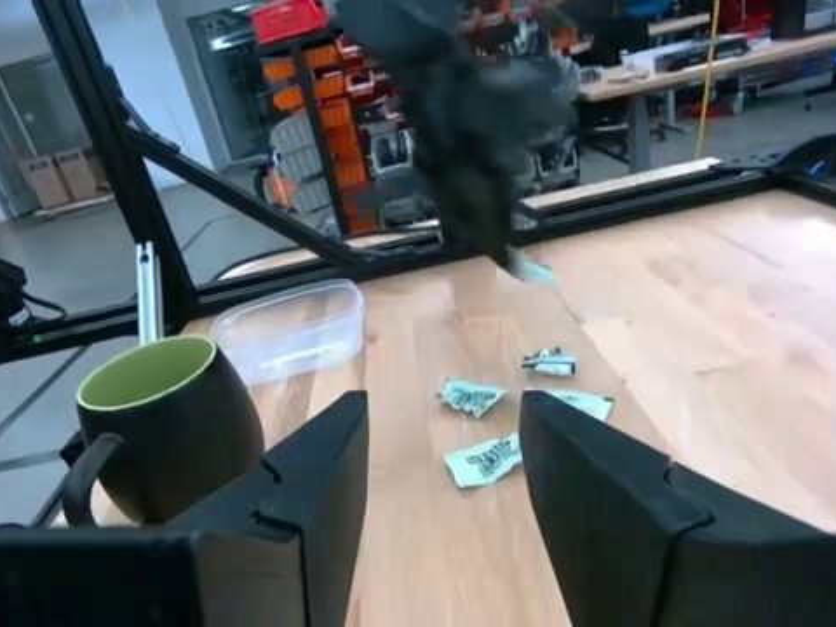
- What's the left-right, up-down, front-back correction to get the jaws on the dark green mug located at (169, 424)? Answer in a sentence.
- The end effector reaches the dark green mug located at (169, 424) with its fingertips after moving 5 in left, 4 in down and 7 in forward.
